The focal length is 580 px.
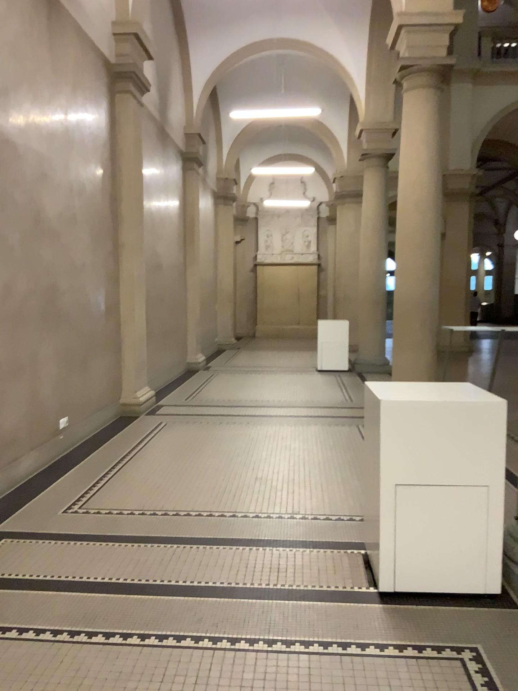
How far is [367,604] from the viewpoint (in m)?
2.78

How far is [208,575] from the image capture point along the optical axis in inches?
122

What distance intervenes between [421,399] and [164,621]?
1.61 m

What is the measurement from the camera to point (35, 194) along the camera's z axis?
15.7 ft

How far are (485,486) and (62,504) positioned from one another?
2874 millimetres

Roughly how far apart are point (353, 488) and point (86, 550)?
200 cm

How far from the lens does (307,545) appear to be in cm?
345

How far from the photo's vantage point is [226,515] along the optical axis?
12.8 ft

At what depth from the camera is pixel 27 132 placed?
466 centimetres

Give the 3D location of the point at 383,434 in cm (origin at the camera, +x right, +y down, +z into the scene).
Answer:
(60, 45, 282)

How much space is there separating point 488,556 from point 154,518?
83.0 inches

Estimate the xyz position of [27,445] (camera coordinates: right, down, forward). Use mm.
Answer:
(-1905, 832, 4715)

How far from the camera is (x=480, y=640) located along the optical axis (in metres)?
2.52

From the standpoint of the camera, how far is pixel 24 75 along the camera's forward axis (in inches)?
180

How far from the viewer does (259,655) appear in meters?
2.40

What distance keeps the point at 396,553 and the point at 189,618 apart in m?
1.06

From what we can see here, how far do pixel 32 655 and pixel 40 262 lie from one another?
331 centimetres

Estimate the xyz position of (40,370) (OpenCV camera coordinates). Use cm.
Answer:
(-187, 22, 490)
